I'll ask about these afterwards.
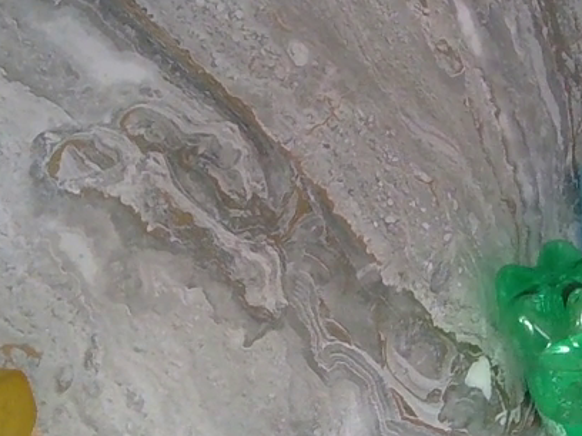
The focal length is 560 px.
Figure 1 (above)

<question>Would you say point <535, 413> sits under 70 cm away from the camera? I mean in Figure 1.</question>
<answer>Yes.</answer>
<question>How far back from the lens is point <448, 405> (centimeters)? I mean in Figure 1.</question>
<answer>26.3 cm.</answer>
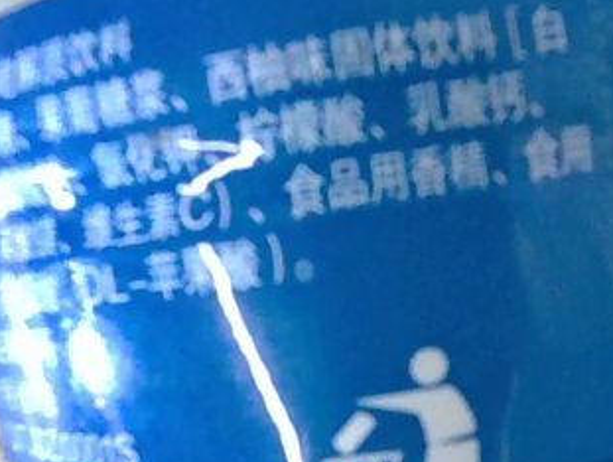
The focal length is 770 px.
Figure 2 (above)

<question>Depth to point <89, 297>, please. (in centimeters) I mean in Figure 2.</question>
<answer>5.5 cm.</answer>
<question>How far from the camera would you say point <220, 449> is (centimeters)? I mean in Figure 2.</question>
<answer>5.2 cm.</answer>
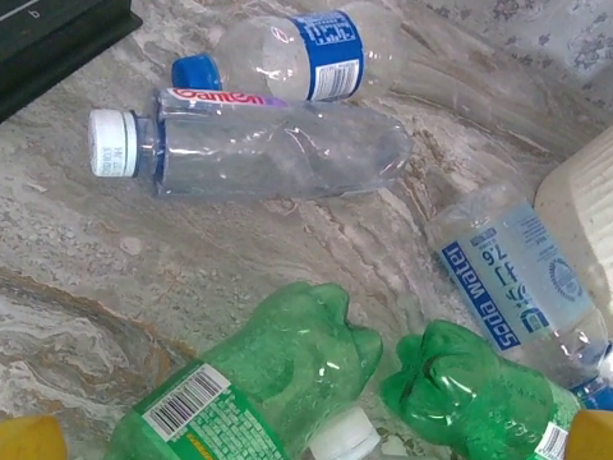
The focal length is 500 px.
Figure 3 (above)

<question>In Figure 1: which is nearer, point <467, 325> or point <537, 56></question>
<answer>Point <467, 325>.</answer>
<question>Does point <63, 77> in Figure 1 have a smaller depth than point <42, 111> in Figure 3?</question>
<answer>Yes.</answer>
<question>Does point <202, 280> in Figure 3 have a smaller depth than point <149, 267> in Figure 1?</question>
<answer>No.</answer>
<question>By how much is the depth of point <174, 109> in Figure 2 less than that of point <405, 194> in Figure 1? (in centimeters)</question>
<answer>20.3 cm.</answer>
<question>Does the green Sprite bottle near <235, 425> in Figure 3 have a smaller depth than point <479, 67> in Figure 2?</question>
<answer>No.</answer>
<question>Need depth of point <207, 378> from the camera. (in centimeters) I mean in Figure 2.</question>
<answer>5.2 cm.</answer>
